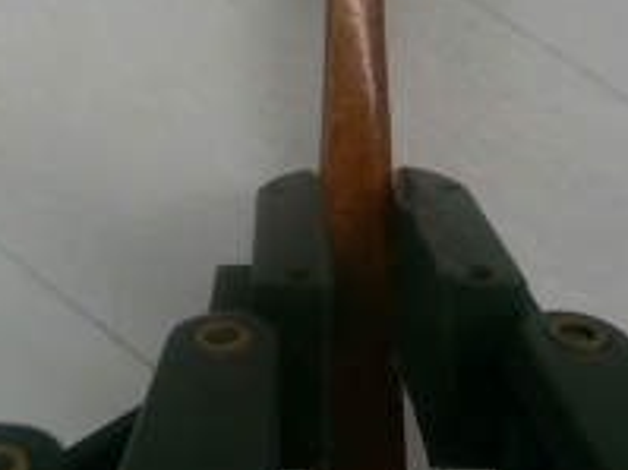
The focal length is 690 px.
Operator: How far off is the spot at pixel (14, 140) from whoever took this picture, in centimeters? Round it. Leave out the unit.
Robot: 14
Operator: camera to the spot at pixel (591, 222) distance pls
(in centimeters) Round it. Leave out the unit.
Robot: 13
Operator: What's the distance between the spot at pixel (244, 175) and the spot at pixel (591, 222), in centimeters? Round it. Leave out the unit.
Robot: 7
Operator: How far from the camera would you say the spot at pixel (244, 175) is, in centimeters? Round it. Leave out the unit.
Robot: 13
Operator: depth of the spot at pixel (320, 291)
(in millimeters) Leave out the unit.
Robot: 73
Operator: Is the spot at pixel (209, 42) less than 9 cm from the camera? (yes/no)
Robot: No.
